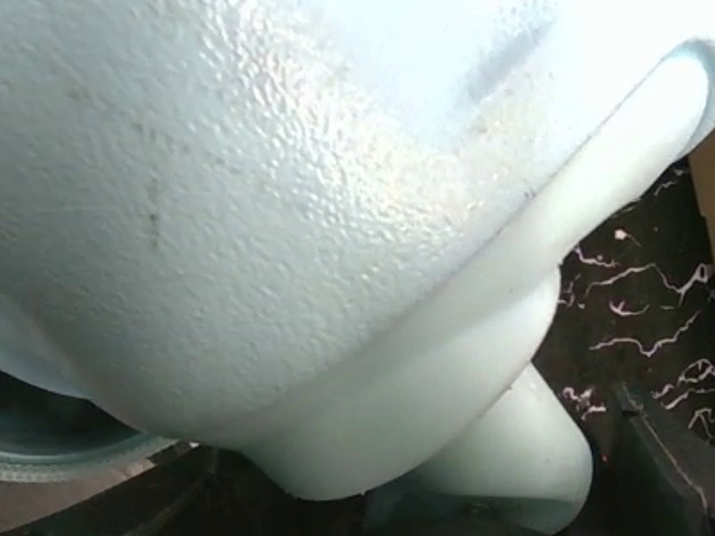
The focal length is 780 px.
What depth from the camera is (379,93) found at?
70mm

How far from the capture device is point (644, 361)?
394mm

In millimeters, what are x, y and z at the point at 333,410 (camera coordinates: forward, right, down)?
(82, -2, 15)

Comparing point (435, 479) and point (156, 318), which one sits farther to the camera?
point (435, 479)

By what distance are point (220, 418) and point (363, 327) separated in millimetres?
17

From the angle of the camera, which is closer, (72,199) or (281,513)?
(72,199)

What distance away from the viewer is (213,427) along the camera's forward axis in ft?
0.260

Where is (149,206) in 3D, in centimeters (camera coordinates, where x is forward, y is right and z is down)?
(7.1, -1.7, -0.5)

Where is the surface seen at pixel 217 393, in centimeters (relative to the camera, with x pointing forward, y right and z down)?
(7.7, -1.3, 1.2)

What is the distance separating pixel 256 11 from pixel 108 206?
0.81 inches

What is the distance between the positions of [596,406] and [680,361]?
65 mm

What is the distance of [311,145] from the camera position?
0.230 feet

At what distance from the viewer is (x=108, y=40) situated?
6.6 cm

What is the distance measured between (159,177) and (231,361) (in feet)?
0.059

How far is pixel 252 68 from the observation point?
0.222 ft

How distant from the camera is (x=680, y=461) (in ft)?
0.305

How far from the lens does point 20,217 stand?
0.072 meters

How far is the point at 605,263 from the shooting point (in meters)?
0.383

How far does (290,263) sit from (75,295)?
1.9 centimetres

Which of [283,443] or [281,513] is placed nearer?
[283,443]

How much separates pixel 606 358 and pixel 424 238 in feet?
1.103
